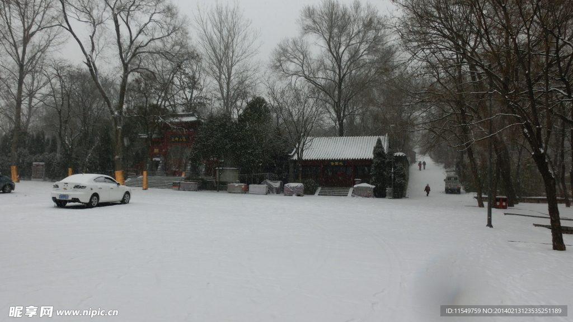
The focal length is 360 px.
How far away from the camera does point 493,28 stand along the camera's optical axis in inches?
399

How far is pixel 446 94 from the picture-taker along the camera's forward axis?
13750 millimetres

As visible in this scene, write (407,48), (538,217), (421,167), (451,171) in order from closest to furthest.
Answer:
(407,48)
(538,217)
(451,171)
(421,167)

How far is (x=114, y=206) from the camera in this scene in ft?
50.3

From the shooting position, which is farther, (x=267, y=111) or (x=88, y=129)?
(x=88, y=129)

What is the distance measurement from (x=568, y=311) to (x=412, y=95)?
502 inches

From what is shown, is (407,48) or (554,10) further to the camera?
(407,48)

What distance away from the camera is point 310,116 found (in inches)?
1169

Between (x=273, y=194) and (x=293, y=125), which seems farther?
(x=293, y=125)

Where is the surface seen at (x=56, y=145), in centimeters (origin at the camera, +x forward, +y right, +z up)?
(4147, -2639, 177)

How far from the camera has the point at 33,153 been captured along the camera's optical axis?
40281mm

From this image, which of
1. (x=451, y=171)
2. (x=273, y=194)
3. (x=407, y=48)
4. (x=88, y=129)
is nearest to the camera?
(x=407, y=48)

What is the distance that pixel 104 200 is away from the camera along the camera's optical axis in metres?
15.2

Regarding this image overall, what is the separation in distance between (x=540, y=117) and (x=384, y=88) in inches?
735

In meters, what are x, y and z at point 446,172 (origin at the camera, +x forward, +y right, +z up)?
(48.78, 21.66, -1.55)

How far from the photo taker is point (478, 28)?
9625mm

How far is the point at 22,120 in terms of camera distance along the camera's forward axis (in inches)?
1753

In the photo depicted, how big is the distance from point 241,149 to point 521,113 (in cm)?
2336

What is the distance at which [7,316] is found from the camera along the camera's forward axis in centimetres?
397

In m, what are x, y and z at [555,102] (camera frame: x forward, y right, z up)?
(10.38, 7.73, 1.70)

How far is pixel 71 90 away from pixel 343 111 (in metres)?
25.7

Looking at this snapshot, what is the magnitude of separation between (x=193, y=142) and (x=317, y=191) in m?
12.2

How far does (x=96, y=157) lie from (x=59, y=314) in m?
36.3
